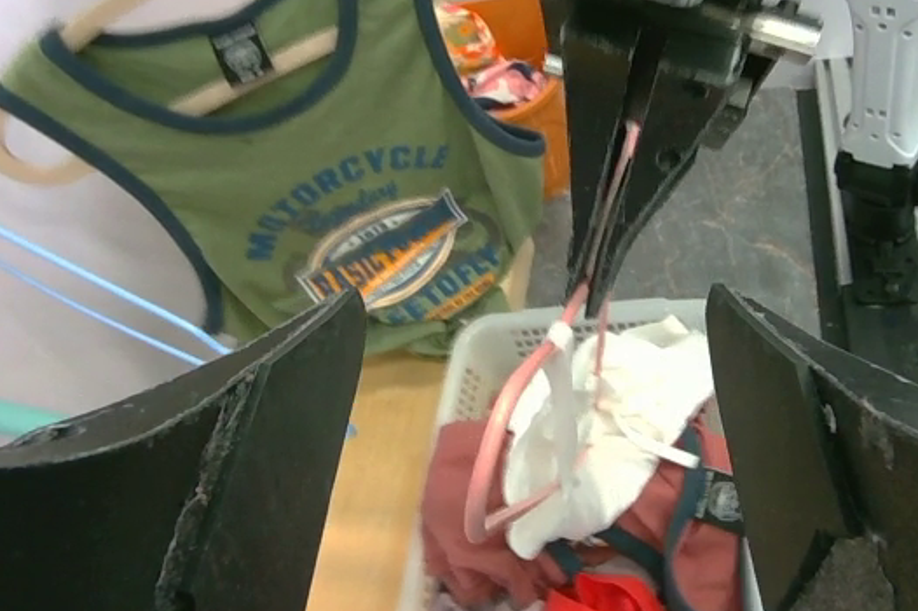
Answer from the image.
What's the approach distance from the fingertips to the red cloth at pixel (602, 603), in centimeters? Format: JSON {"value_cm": 1.4}
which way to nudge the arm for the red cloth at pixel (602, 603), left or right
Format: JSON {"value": "right"}
